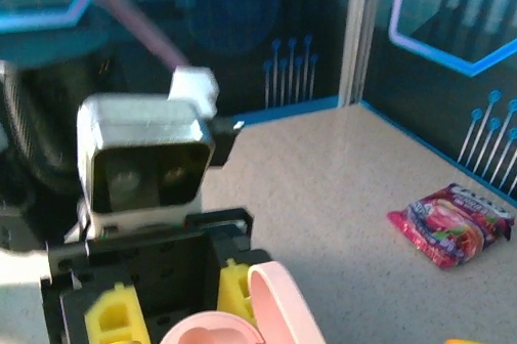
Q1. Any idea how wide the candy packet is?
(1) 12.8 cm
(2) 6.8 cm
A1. 1

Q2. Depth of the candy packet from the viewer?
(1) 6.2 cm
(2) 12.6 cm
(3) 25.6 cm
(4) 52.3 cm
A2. 4

